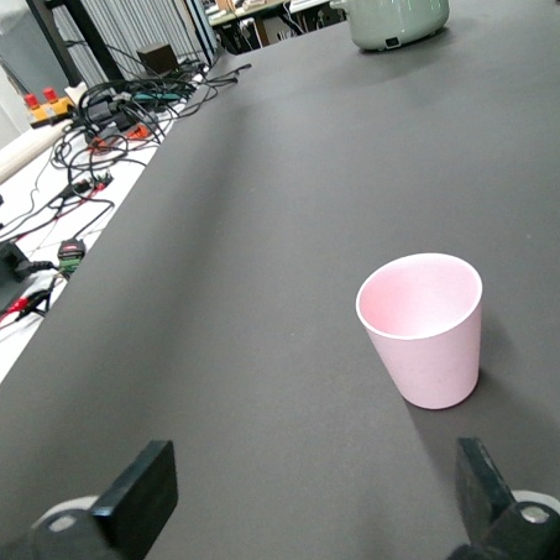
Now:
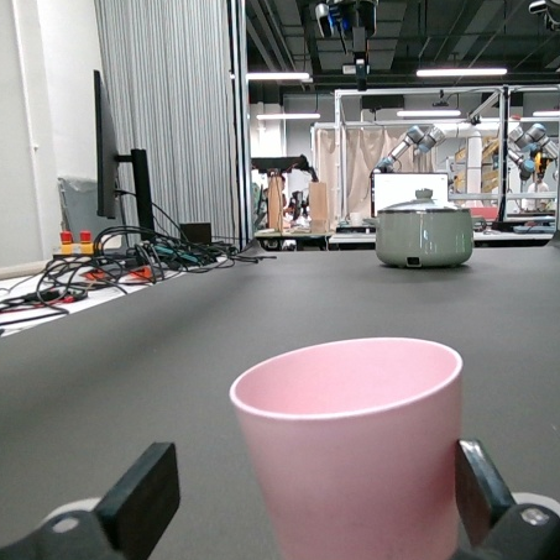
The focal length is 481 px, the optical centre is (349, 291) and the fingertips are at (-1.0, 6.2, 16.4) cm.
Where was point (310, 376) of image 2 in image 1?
[380, 299]
